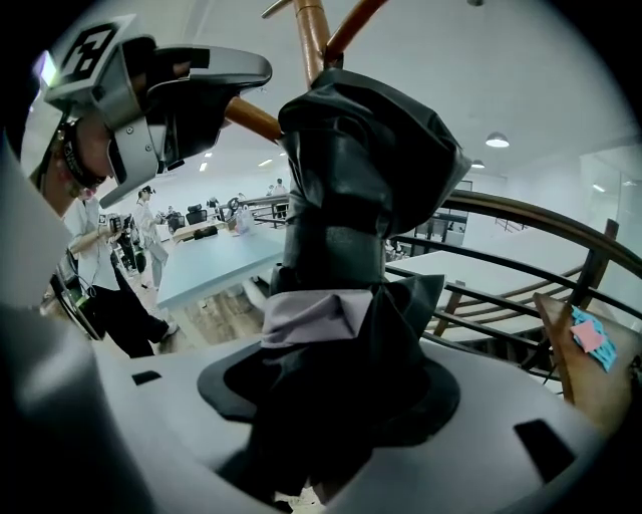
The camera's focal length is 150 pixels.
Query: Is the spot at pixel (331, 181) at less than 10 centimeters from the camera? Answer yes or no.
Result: Yes
